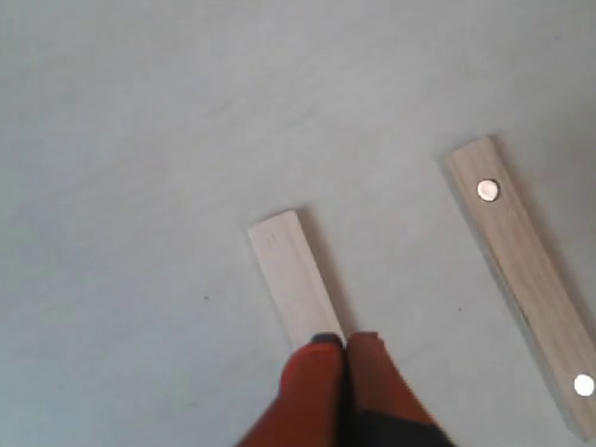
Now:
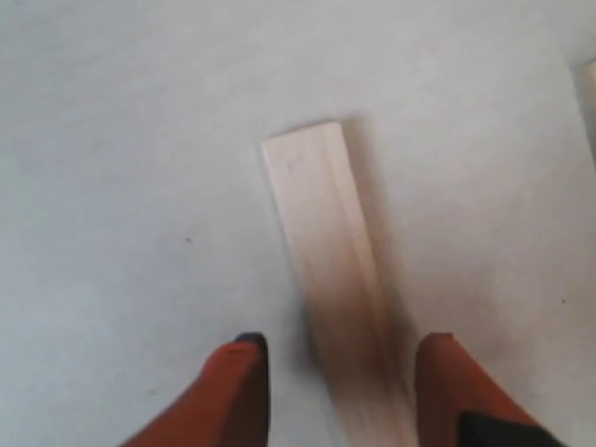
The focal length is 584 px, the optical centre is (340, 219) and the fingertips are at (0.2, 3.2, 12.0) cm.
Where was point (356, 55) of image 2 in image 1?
[300, 167]
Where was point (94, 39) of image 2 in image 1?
[131, 178]
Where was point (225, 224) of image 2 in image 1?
[228, 284]
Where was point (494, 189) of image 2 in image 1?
[400, 241]
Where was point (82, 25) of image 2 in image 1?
[122, 170]
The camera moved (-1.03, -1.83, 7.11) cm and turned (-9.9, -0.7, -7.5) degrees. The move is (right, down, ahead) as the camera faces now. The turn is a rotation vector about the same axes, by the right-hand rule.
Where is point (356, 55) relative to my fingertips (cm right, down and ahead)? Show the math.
In image 1: (300, 167)
Lens distortion: small
Without the rotation = (300, 167) rotated by (9.9, 0.7, 7.5) degrees = (320, 58)
Disparity in x = 320 − 356 = -36 px
Pixels from centre = 320 − 340 = -20 px
Depth = (focal length × move right − pixels from centre × move ahead) ÷ disparity = (584 × (-1.03) − (-20) × 7.11) ÷ (-36) = (-601.52 − (-142.2)) ÷ (-36) = -459.32 ÷ (-36) = 12.8 cm
Right of the camera = (x − centre x) × depth ÷ focal length = (356 − 340) × 12.8 ÷ 584 = 0.4 cm
Down from the camera = (y − centre y) × depth ÷ focal length = (55 − 219) × 12.8 ÷ 584 = -3.6 cm
From the fingertips = (right, down, depth) − fingertips = (0.4, -3.6, 12.8) − (0.2, 3.2, 12.0) = (0.2, -6.8, 0.8) cm
Between the fingers? no
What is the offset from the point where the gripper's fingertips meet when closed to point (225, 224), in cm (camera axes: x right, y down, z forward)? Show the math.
In image 1: (228, 284)
Lens distortion: small
Without the rotation = (228, 284) rotated by (9.9, 0.7, 7.5) degrees = (235, 168)
Disparity in y = 168 − 224 = -56 px
Pixels from centre = 168 − 219 = -51 px
Depth = (focal length × move down − pixels from centre × move ahead) ÷ disparity = (584 × (-1.83) − (-51) × 7.11) ÷ (-56) = (-1068.72 − (-362.61)) ÷ (-56) = -706.11 ÷ (-56) = 12.6 cm
Right of the camera = (x − centre x) × depth ÷ focal length = (225 − 340) × 12.6 ÷ 584 = -2.5 cm
Down from the camera = (y − centre y) × depth ÷ focal length = (224 − 219) × 12.6 ÷ 584 = 0.1 cm
From the fingertips = (right, down, depth) − fingertips = (-2.5, 0.1, 12.6) − (0.2, 3.2, 12.0) = (-2.7, -3.1, 0.6) cm
Between the fingers? no
